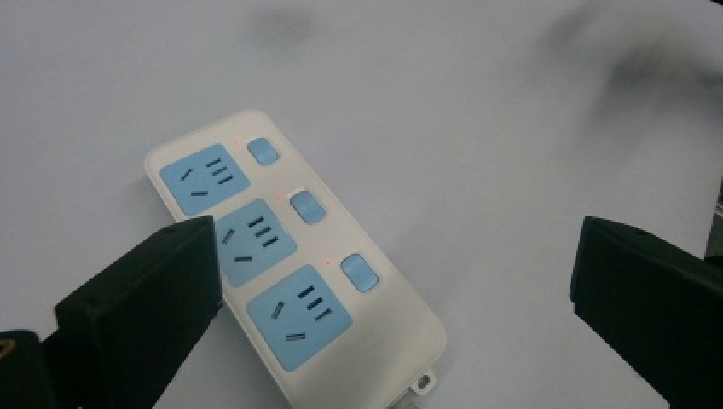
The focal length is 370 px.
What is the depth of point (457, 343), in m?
0.190
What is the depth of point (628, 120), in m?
0.297
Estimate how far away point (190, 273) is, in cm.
7.6
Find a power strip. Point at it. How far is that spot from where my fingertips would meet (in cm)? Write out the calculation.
Where the fingertips would meet: pixel (393, 229), depth ≈ 11.4 cm
Power strip: pixel (341, 328), depth ≈ 15.9 cm
Ahead = object depth - fingertip depth = 15.9 - 11.4 = 4.5 cm
Right of the fingertips ≈ -1.8 cm
Down from the fingertips ≈ 4.5 cm
Straight-line distance = √(ahead² + right² + down²) = √(4.5² + (-1.8)² + 4.5²) = 6.6 cm
